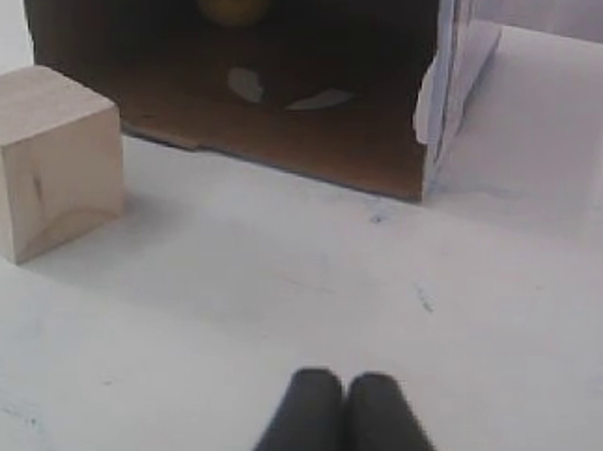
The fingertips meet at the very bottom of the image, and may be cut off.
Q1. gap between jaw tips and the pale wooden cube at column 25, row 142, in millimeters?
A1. 310 millimeters

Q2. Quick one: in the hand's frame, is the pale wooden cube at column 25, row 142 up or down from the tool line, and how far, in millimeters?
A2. down: 43 millimeters

